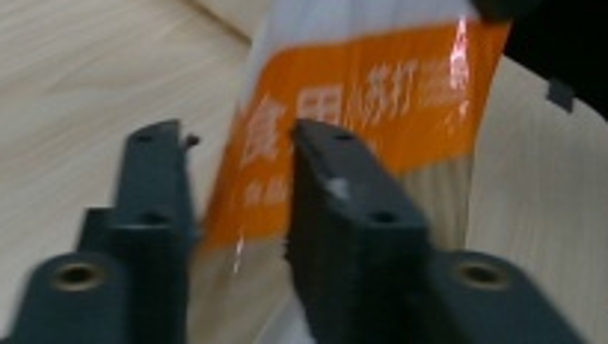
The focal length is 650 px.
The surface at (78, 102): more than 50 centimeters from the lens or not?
No
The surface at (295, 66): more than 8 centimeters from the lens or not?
Yes
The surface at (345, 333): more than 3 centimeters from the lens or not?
Yes
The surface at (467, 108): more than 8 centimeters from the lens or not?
Yes
